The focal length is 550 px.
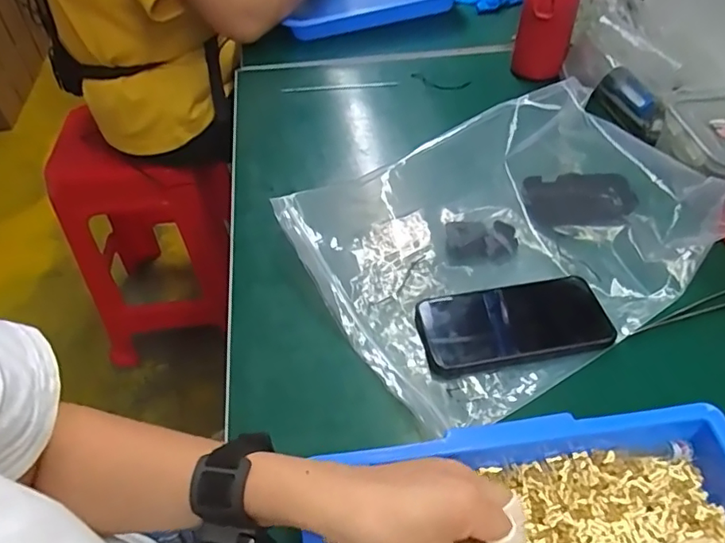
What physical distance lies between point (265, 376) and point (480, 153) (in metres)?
0.327

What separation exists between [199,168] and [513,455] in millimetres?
861

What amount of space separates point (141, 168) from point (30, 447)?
914 millimetres

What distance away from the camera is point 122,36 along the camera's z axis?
35.59 inches

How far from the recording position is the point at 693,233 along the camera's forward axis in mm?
511

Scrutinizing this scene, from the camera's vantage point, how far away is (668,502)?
36.1cm

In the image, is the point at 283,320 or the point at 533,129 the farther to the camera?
the point at 533,129

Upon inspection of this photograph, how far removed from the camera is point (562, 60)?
76.0cm

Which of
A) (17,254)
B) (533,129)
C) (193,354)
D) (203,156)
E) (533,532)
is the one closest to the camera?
(533,532)

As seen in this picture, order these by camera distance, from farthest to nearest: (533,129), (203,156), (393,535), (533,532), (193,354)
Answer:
1. (193,354)
2. (203,156)
3. (533,129)
4. (533,532)
5. (393,535)

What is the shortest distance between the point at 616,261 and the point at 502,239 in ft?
0.349

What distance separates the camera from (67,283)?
1.534m

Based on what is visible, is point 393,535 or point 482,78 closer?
point 393,535

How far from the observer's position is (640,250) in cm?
51.7

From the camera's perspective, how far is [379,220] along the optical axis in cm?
58.8

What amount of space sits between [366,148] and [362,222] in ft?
0.435

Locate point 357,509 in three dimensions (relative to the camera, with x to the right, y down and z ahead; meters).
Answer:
(-0.003, 0.127, 0.285)

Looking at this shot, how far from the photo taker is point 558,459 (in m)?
0.374

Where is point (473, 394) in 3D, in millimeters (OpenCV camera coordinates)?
(89, 99, 434)

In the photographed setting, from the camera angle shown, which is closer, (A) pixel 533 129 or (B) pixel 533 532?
(B) pixel 533 532

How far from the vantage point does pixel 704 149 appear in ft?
1.760

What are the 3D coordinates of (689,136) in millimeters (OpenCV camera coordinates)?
(330, -136, 562)

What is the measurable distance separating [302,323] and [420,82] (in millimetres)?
441
